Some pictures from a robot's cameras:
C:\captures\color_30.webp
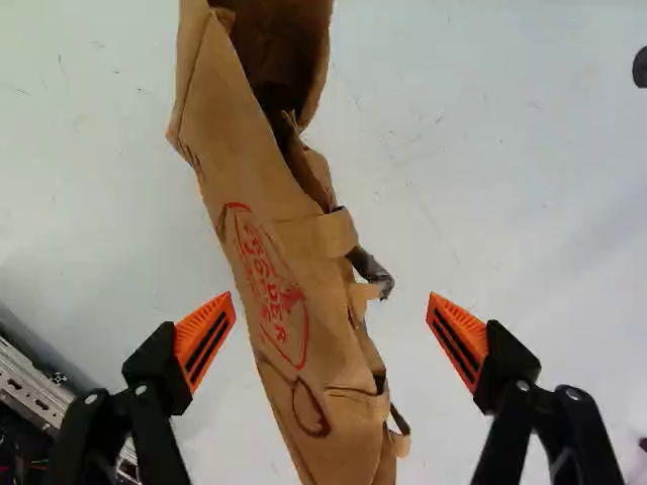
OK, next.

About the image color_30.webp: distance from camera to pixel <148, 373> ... 4.1 inches.
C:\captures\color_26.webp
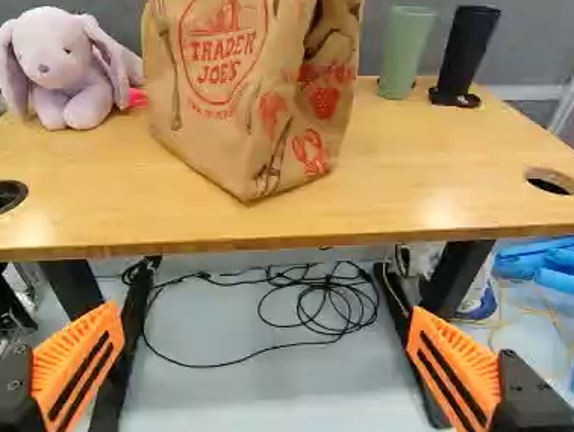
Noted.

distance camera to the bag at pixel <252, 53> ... 18.6 inches.
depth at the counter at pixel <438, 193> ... 21.6 inches.
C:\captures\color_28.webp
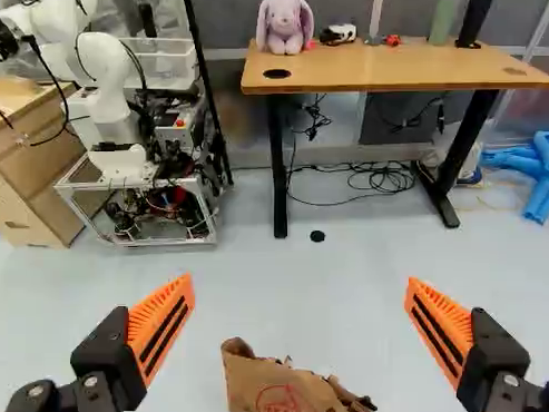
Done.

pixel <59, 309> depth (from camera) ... 44.0 inches.
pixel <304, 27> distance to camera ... 41.0 inches.
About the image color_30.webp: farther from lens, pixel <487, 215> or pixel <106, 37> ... Pixel <487, 215>.
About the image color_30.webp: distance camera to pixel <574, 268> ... 20.3 inches.
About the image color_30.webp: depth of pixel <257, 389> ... 20.0 inches.
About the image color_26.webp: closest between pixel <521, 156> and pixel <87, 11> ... Pixel <521, 156>.
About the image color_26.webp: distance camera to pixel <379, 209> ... 20.1 inches.
